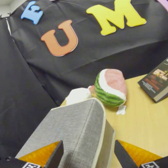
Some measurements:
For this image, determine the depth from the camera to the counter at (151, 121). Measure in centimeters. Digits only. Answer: 28.8
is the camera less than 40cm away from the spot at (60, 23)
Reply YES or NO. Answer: NO
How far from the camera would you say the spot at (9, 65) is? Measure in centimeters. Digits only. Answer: 81.9
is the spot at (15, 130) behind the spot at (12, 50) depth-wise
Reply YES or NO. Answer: NO
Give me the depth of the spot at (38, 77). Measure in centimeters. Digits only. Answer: 101.0
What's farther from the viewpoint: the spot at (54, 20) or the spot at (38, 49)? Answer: spot at (38, 49)
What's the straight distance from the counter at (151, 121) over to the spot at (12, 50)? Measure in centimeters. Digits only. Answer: 127.4
